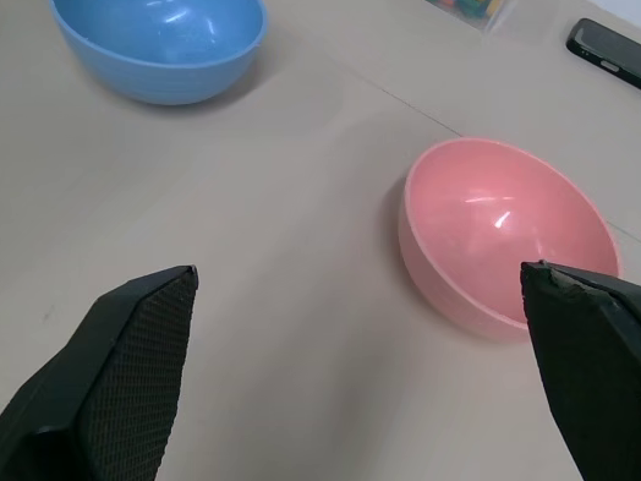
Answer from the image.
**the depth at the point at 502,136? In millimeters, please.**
400 millimeters

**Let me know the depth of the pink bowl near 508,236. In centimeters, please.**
31.8 centimeters

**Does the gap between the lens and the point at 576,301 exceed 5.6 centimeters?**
yes

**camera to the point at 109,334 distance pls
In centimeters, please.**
6.8 centimeters

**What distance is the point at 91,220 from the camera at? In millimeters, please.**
263 millimeters

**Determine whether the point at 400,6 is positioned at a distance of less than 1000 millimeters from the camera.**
yes

